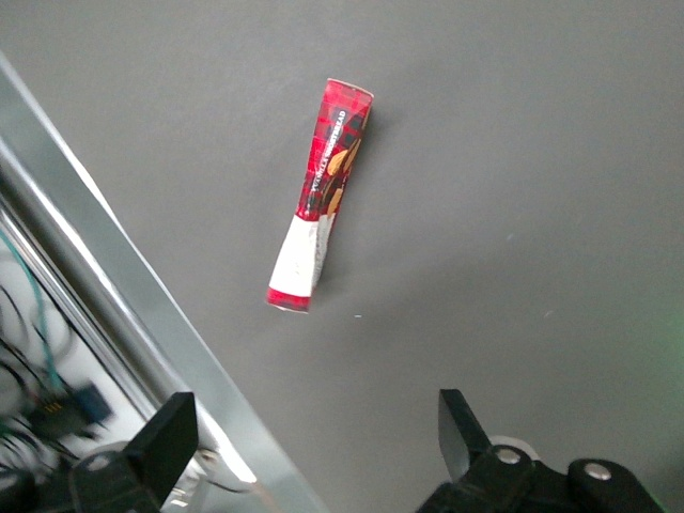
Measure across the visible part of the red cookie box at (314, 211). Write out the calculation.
Actual span ~ 21.1 cm
Opposite edges: (287, 310), (351, 85)
Span in pixels = sqrt((351 - 287)**2 + (310 - 85)**2) = 234 px
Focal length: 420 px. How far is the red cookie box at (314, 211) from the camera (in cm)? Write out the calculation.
Distance from the camera = focal length * actual span / span in pixels = 420 * 21.1 / 234 = 37.9 cm
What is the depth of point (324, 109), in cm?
34.1
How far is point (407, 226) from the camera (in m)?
0.48
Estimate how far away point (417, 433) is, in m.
0.55
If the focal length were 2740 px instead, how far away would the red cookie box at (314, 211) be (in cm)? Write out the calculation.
Distance from the camera = focal length * actual span / span in pixels = 2740 * 21.1 / 234 = 247.1 cm
